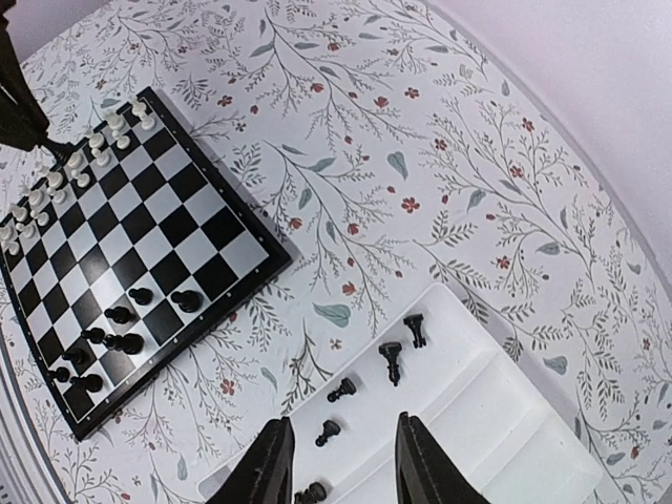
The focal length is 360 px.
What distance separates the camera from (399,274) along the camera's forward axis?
317mm

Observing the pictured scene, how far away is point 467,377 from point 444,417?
0.041 metres

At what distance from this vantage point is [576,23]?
28.2cm

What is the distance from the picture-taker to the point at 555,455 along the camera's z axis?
0.266 m

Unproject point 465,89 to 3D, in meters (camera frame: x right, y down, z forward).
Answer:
(0.153, -0.191, 0.381)

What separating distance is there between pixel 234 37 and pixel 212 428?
1.492ft

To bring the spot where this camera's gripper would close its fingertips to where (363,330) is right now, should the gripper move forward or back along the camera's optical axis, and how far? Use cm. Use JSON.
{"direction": "forward", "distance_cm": 21.0}

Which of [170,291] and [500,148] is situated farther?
[500,148]

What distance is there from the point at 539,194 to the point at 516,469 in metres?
0.283

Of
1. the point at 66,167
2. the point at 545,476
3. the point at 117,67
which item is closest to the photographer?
the point at 545,476

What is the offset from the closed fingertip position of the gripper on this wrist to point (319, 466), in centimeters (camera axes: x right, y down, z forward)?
(-1.7, 13.2, 17.3)

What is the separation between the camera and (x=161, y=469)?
0.260m

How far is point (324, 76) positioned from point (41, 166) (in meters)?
0.383

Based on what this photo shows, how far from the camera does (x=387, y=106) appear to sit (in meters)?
0.369

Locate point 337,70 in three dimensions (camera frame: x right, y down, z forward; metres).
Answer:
(0.000, -0.208, 0.383)

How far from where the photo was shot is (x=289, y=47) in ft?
1.295

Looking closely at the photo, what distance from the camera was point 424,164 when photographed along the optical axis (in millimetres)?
350

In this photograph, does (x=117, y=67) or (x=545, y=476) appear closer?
(x=545, y=476)

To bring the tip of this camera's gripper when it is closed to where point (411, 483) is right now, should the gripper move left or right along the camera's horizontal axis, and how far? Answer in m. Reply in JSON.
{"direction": "right", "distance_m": 0.017}

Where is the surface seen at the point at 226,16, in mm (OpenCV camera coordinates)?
(-157, -329, 416)

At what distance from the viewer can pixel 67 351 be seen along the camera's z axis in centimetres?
25.8

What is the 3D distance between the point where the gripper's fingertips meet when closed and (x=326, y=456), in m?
0.214

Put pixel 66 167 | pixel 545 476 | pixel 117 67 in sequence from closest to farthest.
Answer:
1. pixel 545 476
2. pixel 66 167
3. pixel 117 67

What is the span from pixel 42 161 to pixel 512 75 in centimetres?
63.0

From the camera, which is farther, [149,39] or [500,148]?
[149,39]

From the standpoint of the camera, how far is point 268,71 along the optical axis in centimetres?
38.2

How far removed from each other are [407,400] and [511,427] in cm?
10.7
